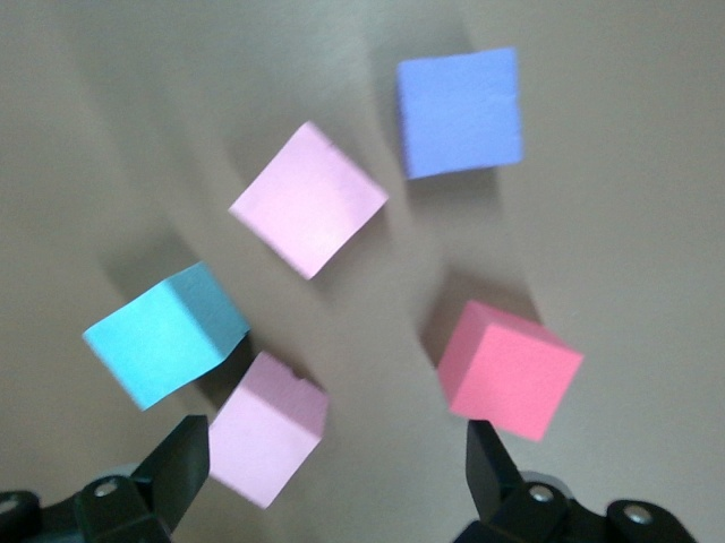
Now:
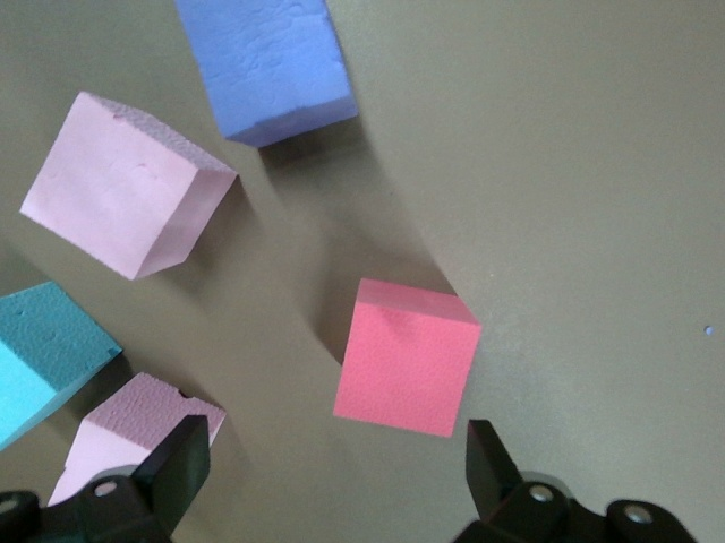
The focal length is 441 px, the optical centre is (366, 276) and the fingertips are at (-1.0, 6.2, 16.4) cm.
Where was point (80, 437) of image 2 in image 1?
[235, 399]
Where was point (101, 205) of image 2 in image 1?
[300, 213]
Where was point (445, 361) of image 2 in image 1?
[548, 380]
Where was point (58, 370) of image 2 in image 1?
[220, 341]
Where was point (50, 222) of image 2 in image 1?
[255, 219]
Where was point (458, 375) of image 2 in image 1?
[555, 392]
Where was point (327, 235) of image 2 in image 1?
[446, 260]
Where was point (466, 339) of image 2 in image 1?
[568, 365]
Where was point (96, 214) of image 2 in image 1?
[295, 220]
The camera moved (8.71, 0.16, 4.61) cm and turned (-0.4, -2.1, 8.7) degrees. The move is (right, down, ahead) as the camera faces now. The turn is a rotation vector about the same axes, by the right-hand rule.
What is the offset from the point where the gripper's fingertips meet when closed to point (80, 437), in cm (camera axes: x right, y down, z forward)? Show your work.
In image 1: (235, 399)
Lens distortion: small
Corrected for the turn = (235, 399) rotated by (0.4, 2.1, -8.7) degrees = (272, 412)
Disparity in x = 272 − 80 = 192 px
Pixels from centre = 272 − 366 = -94 px
Depth = (focal length × move right − pixels from centre × move ahead) ÷ disparity = (441 × 8.71 − (-94) × 4.61) ÷ 192 = (3841.11 − (-433.34)) ÷ 192 = 4274.45 ÷ 192 = 22.3 cm
Right of the camera = (x − centre x) × depth ÷ focal length = (80 − 366) × 22.3 ÷ 441 = -14.5 cm
Down from the camera = (y − centre y) × depth ÷ focal length = (437 − 276) × 22.3 ÷ 441 = 8.1 cm
Offset = (right, down, depth) − fingertips = (-14.5, 8.1, 22.3) − (-1.0, 6.2, 16.4) = (-13.5, 1.9, 5.9) cm
Between the fingers? no
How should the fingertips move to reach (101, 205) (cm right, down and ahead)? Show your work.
In image 1: (300, 213)
Lens distortion: small
Corrected for the turn = (300, 213) rotated by (0.4, 2.1, -8.7) degrees = (307, 220)
Disparity in x = 307 − 101 = 206 px
Pixels from centre = 307 − 366 = -59 px
Depth = (focal length × move right − pixels from centre × move ahead) ÷ disparity = (441 × 8.71 − (-59) × 4.61) ÷ 206 = (3841.11 − (-271.99)) ÷ 206 = 4113.1 ÷ 206 = 20.0 cm
Right of the camera = (x − centre x) × depth ÷ focal length = (101 − 366) × 20.0 ÷ 441 = -12.0 cm
Down from the camera = (y − centre y) × depth ÷ focal length = (205 − 276) × 20.0 ÷ 441 = -3.2 cm
Offset = (right, down, depth) − fingertips = (-12.0, -3.2, 20.0) − (-1.0, 6.2, 16.4) = (-11.0, -9.4, 3.6) cm
Between the fingers? no
